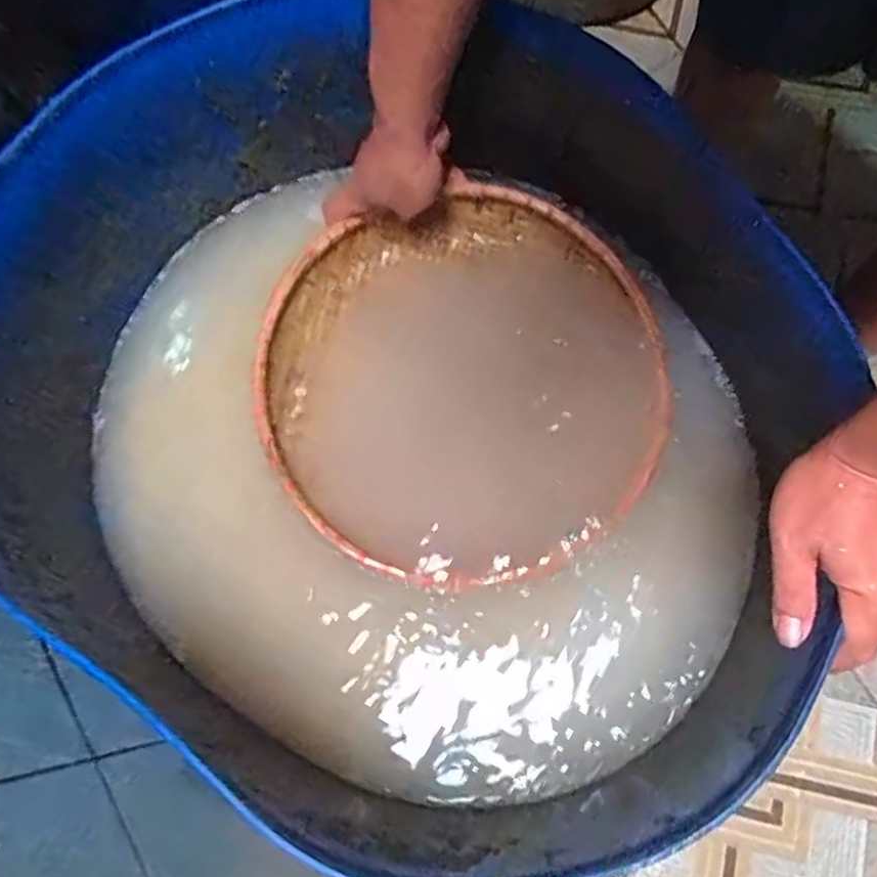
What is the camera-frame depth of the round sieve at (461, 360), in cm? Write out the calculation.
Edges: (252, 384), (671, 384)
True span parallel to the image plane ≈ 37.6 cm
Span in the image = 671 − 252 = 419 px
Focal length ≈ 710 px
Depth = focal length × true span ÷ span in the image = 710 × 37.6 ÷ 419 = 63.7 cm
